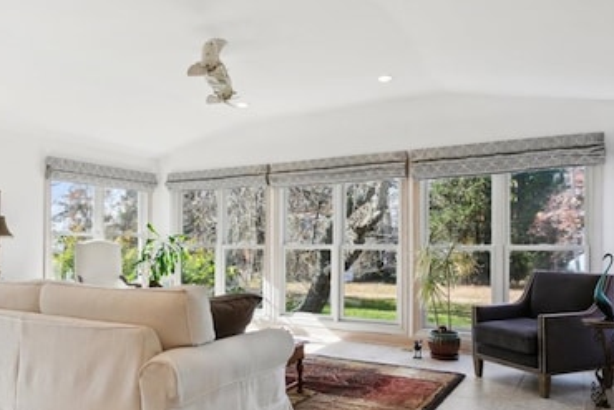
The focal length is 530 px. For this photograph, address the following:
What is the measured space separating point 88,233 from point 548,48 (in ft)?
17.2

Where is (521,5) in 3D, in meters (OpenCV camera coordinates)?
(1.22, -1.13, 3.19)

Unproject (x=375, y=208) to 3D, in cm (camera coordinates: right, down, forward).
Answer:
(75, 5, 596)

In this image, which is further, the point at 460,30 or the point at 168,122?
the point at 168,122

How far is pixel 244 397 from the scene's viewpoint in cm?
232

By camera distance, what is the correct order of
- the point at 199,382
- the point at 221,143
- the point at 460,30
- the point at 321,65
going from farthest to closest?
1. the point at 221,143
2. the point at 321,65
3. the point at 460,30
4. the point at 199,382

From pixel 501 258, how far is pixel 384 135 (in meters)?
1.75

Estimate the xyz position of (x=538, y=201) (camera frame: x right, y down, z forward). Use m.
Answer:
(2.18, -0.02, 5.18)

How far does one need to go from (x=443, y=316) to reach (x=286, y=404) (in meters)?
3.20

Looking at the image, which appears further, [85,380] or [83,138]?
[83,138]

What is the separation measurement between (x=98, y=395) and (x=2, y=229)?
11.4 feet

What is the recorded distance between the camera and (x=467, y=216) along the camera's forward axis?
5452mm

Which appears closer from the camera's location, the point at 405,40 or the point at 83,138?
the point at 405,40

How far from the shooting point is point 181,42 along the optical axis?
4.03 m

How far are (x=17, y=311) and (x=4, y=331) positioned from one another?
13 cm

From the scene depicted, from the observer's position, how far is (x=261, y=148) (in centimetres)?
654

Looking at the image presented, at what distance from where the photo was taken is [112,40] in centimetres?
394

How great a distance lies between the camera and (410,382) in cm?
400

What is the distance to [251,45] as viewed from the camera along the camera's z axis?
4.13 metres

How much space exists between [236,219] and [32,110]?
2.75 m

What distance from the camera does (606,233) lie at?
4.79 m

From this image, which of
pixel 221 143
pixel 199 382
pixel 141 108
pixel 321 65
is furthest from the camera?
pixel 221 143

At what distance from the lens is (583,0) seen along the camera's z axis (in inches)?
119
